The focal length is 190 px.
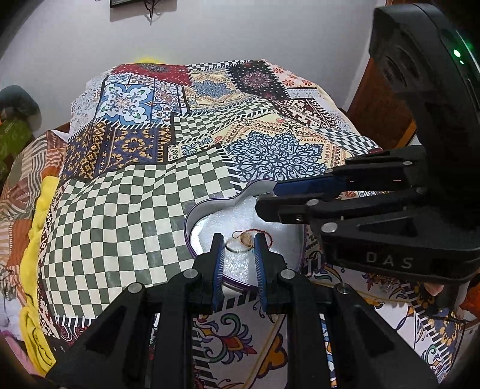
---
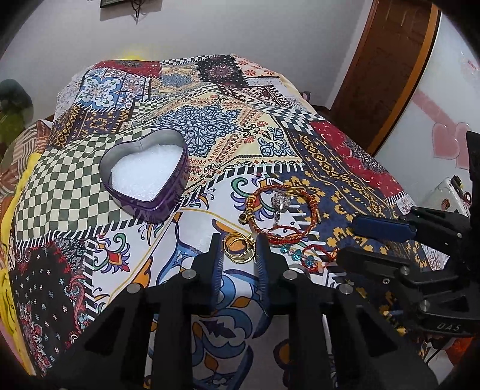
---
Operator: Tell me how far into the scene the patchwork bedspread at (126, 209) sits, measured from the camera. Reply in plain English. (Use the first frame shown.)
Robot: The depth is 166mm.
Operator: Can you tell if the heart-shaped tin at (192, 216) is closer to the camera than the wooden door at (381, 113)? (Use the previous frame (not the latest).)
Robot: yes
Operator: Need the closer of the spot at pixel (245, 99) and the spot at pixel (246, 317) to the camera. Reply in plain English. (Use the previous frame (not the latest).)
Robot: Should be the spot at pixel (246, 317).
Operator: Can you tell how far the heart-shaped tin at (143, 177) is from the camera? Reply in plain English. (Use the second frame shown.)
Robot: The depth is 161mm.
